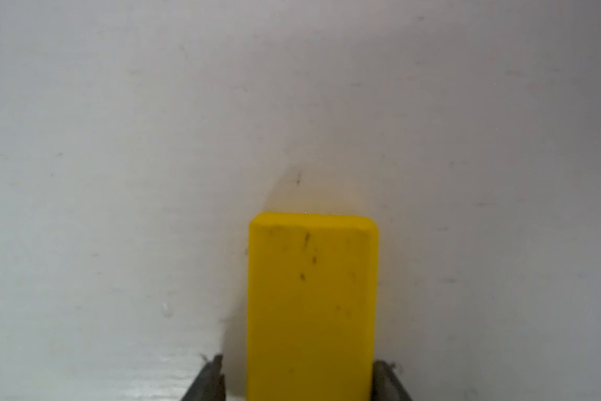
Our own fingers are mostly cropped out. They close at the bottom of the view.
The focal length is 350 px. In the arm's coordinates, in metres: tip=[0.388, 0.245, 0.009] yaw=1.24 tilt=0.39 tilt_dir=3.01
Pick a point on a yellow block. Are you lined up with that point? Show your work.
Yellow block: pixel (311, 348)
Going straight down, the gripper lands at: (303, 386)
Offset right in the picture: about 0.003 m
Offset up in the picture: about 0.017 m
Picture right, in the arm's axes = (cos(yaw), sin(yaw)) = (cos(1.24), sin(1.24)) = (0.325, 0.946)
Picture up, in the arm's axes = (-sin(yaw), cos(yaw)) = (-0.946, 0.325)
Move = offset right * picture right + offset up * picture up = 0.003 * (0.325, 0.946) + 0.017 * (-0.946, 0.325) = (-0.015, 0.008) m
Target = tip + move = (0.388, 0.245) + (-0.015, 0.008) = (0.373, 0.253) m
Distance to move = sqrt((-0.015)^2 + 0.008^2) = 0.017 m
Lined up (within 0.02 m)? 0.017 < 0.02, so yes
